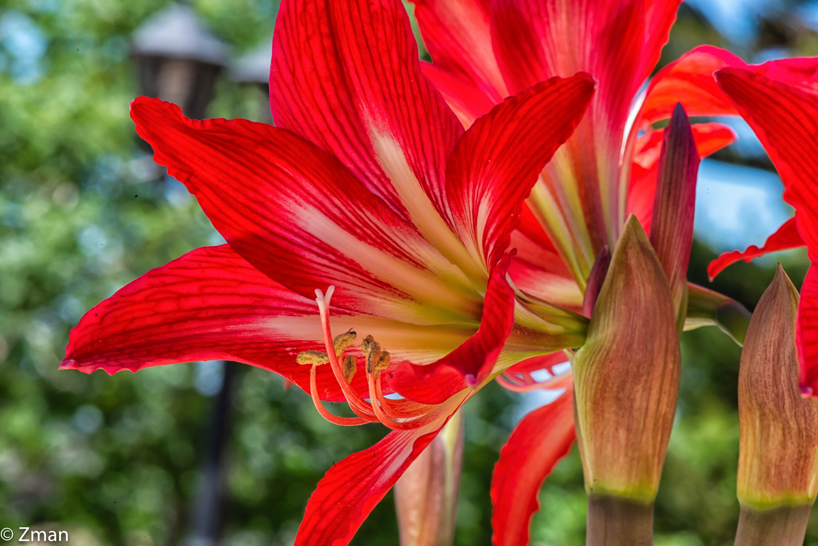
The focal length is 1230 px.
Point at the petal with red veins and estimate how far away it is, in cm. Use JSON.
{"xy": [231, 323], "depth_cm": 31.9}
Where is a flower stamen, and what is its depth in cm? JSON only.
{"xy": [373, 379], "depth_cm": 30.5}
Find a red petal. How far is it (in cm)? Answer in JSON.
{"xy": [305, 218], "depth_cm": 31.5}
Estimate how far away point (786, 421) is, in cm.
27.6
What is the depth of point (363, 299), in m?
0.324
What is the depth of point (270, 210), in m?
0.314
